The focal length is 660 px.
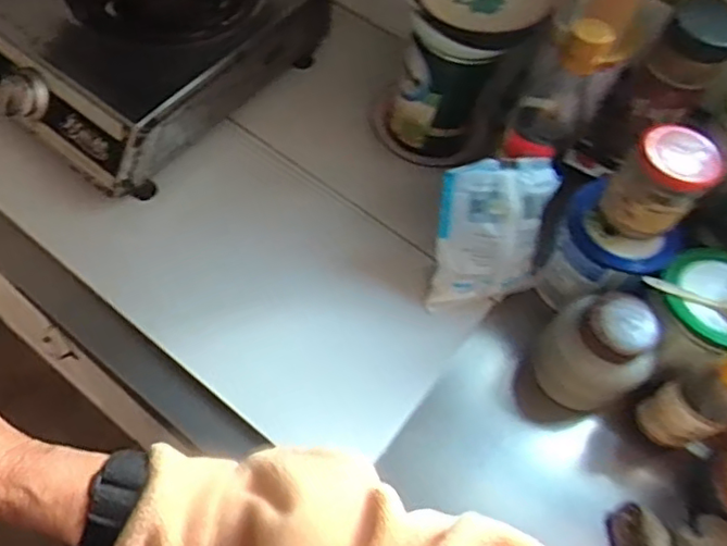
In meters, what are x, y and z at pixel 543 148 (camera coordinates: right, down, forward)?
(0.165, -0.116, 0.626)

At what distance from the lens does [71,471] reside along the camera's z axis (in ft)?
1.071

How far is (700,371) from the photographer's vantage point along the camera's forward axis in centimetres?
62.1

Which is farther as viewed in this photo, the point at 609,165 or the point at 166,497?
the point at 609,165

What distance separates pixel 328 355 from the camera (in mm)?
821

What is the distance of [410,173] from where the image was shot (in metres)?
0.779

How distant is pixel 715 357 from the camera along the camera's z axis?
599 mm

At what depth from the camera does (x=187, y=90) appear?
648 millimetres

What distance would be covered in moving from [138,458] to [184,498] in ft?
0.110

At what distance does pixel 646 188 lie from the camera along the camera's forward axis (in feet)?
1.957

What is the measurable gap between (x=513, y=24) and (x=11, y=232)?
0.555 m

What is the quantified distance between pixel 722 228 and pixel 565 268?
15.0 cm

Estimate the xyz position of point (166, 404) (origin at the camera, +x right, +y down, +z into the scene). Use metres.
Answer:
(-0.189, 0.125, 0.620)

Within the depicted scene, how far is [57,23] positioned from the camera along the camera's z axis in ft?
2.273

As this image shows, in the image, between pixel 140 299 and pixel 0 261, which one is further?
pixel 140 299

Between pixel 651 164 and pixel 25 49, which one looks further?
pixel 25 49

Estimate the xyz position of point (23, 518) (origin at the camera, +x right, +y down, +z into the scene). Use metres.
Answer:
(-0.168, 0.121, 0.316)

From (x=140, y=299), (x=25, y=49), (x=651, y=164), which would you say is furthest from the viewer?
(x=140, y=299)

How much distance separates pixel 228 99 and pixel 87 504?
0.524 m

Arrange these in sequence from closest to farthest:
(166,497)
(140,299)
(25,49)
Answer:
(166,497), (25,49), (140,299)

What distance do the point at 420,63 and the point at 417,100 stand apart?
1.66 inches

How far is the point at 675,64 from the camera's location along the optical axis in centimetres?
63.8

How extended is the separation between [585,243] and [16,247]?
581 millimetres
